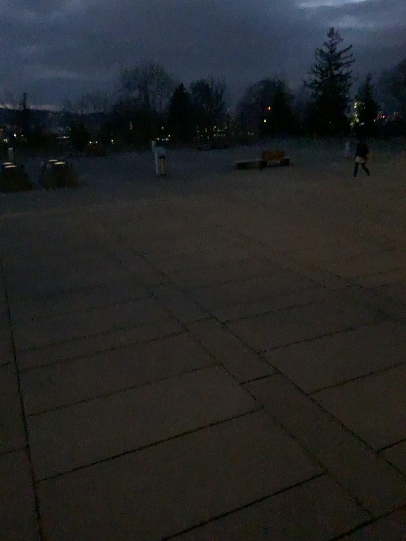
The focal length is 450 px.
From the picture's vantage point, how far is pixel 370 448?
297 centimetres

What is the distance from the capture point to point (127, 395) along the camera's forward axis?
11.9 ft

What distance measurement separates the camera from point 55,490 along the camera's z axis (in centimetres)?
271

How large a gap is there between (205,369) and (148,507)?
1505 mm

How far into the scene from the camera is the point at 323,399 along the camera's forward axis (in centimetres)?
350

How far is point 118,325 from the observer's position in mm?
4898

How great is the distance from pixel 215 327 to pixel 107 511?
242 centimetres

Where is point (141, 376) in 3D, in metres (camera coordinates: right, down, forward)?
(-0.52, 0.97, 3.91)

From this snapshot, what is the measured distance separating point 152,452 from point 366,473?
1.36 meters

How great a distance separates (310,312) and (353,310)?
0.46 m

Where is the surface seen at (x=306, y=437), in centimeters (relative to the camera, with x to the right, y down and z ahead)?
(72, 119, 310)

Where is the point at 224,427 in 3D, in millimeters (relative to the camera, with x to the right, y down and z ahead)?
(158, 1163, 3227)

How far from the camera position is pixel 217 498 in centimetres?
263

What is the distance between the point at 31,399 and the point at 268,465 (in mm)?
1941

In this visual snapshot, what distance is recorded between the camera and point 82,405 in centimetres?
350

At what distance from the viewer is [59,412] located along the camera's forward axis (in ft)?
11.2

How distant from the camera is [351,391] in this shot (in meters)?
3.59
